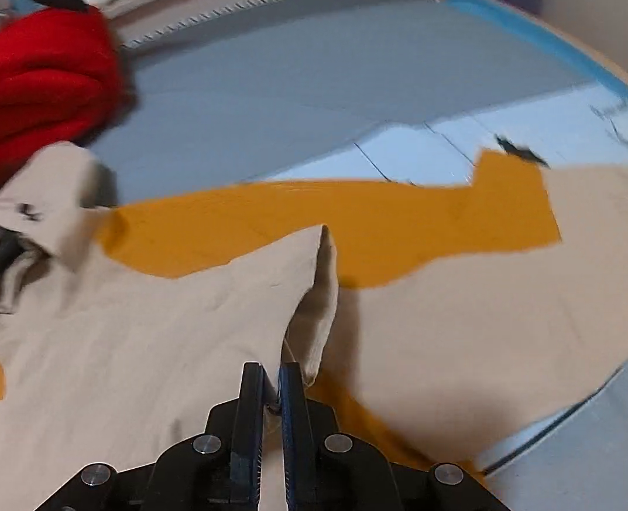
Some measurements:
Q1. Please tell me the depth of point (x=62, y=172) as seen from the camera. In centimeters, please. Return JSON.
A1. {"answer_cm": 34.0}

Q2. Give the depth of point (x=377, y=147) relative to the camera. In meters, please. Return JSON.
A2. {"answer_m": 0.363}

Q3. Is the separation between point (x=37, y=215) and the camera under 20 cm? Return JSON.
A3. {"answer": false}

